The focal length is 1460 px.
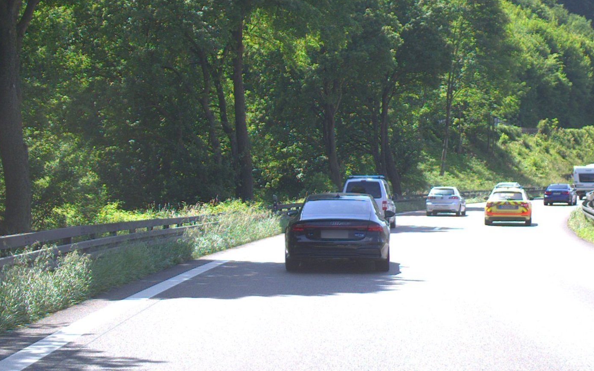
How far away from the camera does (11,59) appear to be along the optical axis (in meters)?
29.4

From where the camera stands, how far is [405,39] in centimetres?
7997

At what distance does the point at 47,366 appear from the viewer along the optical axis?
40.9 ft

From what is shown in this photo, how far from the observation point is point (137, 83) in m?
52.9

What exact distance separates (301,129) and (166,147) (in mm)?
24143

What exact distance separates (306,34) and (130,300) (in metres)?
35.4

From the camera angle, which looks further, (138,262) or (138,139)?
(138,139)

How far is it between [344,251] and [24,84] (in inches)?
324

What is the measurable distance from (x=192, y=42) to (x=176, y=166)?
250 inches

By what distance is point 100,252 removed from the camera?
22998 mm

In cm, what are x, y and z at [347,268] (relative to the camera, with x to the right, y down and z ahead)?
(97, 157, 2758)

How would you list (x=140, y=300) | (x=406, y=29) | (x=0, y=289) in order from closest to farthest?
(x=0, y=289), (x=140, y=300), (x=406, y=29)

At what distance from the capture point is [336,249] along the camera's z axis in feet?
81.4

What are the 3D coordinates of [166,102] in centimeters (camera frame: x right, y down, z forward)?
(-494, -311, 5523)

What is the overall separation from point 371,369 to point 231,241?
911 inches

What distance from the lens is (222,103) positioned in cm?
5905

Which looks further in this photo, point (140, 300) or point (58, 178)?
point (58, 178)

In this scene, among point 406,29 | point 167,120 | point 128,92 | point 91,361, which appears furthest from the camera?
point 406,29

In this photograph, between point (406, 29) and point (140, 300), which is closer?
point (140, 300)

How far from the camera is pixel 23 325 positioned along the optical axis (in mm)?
15322

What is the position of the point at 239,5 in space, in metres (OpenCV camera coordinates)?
(-2.05, -6.39, 52.29)

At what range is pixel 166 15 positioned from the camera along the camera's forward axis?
2010 inches

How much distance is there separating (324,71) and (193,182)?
22.8 meters
